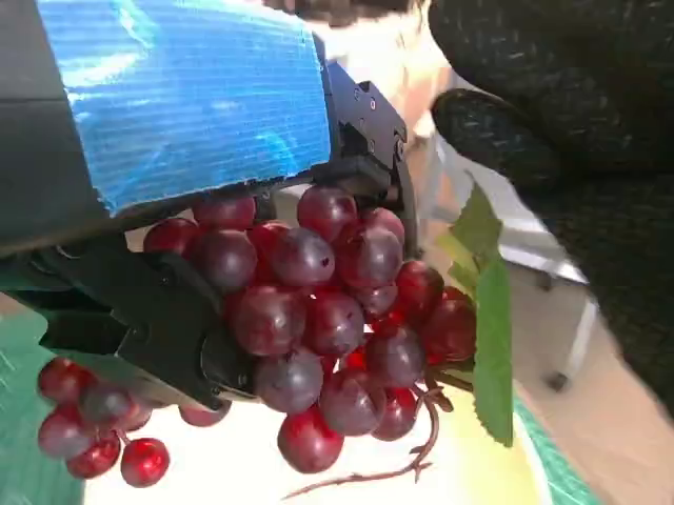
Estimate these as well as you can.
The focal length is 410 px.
(1) The spot at pixel (216, 447) — depth in centimetres?
Solution: about 27 centimetres
(2) The spot at pixel (462, 436) — depth in centimetres?
Solution: about 29 centimetres
(3) The spot at pixel (195, 476) — depth in centimetres?
Solution: about 26 centimetres
(4) The spot at pixel (432, 484) — depth in centimetres?
Solution: about 26 centimetres
(5) The spot at pixel (207, 449) — depth in centimetres?
Solution: about 27 centimetres
(6) The spot at pixel (280, 480) — depth in centimetres?
Solution: about 26 centimetres
(7) How far away from the viewer does the spot at pixel (214, 483) sit in centimetres?
Solution: about 25 centimetres
(8) Distance between the spot at pixel (195, 476) and the spot at pixel (216, 447) please
(in centimetres)
Solution: about 2 centimetres
